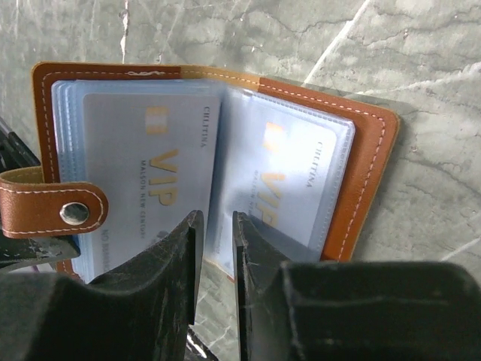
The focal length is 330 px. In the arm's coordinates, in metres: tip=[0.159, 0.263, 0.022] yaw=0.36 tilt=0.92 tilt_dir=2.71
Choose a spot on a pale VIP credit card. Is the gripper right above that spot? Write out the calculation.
Pale VIP credit card: at (150, 131)
Spot straight below the gripper: (241, 210)
Error right in the picture ≈ -0.012 m
Error up in the picture ≈ 0.042 m
Picture right, in the arm's axes = (cos(yaw), sin(yaw)) = (cos(0.36), sin(0.36)) = (0.936, 0.352)
Picture up, in the arm's axes = (-sin(yaw), cos(yaw)) = (-0.352, 0.936)
Move = error right * picture right + error up * picture up = -0.012 * (0.936, 0.352) + 0.042 * (-0.352, 0.936) = (-0.026, 0.035) m
Target = tip + move = (0.159, 0.263) + (-0.026, 0.035) = (0.133, 0.298) m
Distance to move = sqrt((-0.026)^2 + 0.035^2) = 0.044 m
Lined up (within 0.02 m)? 0.044 >= 0.02, so no
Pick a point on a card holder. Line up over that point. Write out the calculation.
Card holder: at (35, 195)
Spot straight below the gripper: (241, 210)
Error right in the picture ≈ -0.025 m
Error up in the picture ≈ 0.021 m
Picture right, in the arm's axes = (cos(yaw), sin(yaw)) = (cos(0.36), sin(0.36)) = (0.936, 0.352)
Picture up, in the arm's axes = (-sin(yaw), cos(yaw)) = (-0.352, 0.936)
Move = error right * picture right + error up * picture up = -0.025 * (0.936, 0.352) + 0.021 * (-0.352, 0.936) = (-0.031, 0.011) m
Target = tip + move = (0.159, 0.263) + (-0.031, 0.011) = (0.128, 0.274) m
Distance to move = sqrt((-0.031)^2 + 0.011^2) = 0.033 m
Lined up already (within 0.02 m)? 0.033 >= 0.02, so no
